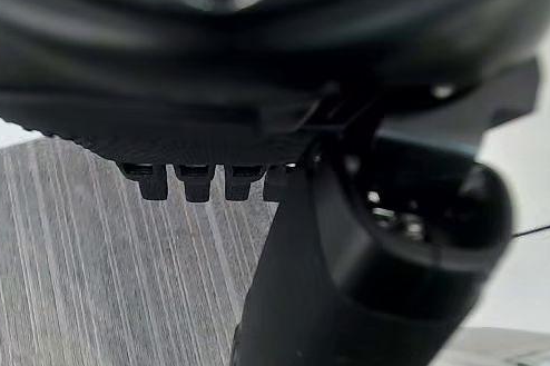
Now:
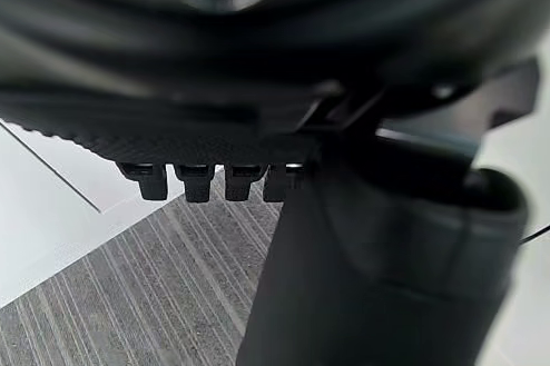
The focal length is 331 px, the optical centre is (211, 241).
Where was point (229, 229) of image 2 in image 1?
hidden
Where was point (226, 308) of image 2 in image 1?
[211, 221]
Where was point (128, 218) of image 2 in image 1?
hidden
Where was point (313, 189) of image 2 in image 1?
on the gripper
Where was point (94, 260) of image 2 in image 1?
hidden
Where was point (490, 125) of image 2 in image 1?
on the gripper
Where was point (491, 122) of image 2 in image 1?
on the gripper
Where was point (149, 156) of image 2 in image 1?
on the gripper
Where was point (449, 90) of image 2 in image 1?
on the gripper
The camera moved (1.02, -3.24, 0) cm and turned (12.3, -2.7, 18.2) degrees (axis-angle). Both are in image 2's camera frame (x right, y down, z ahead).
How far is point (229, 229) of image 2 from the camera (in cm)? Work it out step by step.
Match in image 1: hidden, so can't triangulate
Depth by eye ≈ 64.9 cm
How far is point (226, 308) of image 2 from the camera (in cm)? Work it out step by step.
Match in image 1: (211, 221)
Lens distortion: small
Without the rotation = (211, 221) rotated by (-12.3, 2.7, -18.2) degrees = (231, 290)
Disparity in y = 290 − 308 = -18 px
Pixels from centre = 290 − 241 = 49 px
Depth = (focal length × move down − pixels from centre × move ahead) / disparity = (331 × (-3.24) − 49 × 0) / (-18) = (-1072.44 − 0) / (-18) = -1072.44 / (-18) = 59.6 cm
